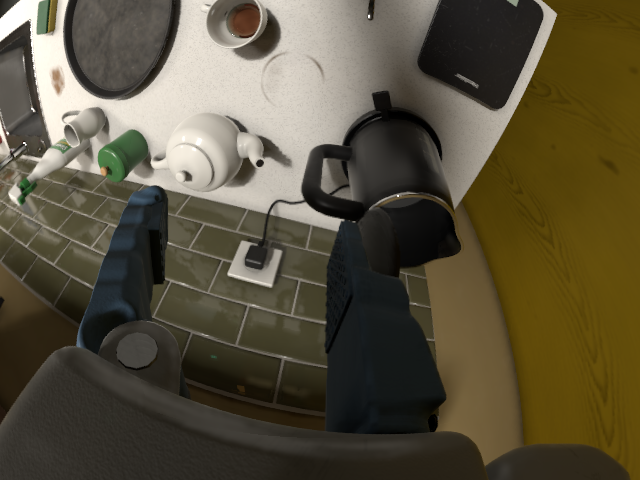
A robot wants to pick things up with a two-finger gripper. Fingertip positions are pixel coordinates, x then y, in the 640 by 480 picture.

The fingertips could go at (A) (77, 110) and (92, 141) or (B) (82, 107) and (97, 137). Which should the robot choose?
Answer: A

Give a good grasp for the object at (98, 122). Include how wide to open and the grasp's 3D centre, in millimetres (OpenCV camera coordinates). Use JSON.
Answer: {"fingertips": [[76, 112], [90, 140]], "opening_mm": 80, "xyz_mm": [-524, -252, 341]}

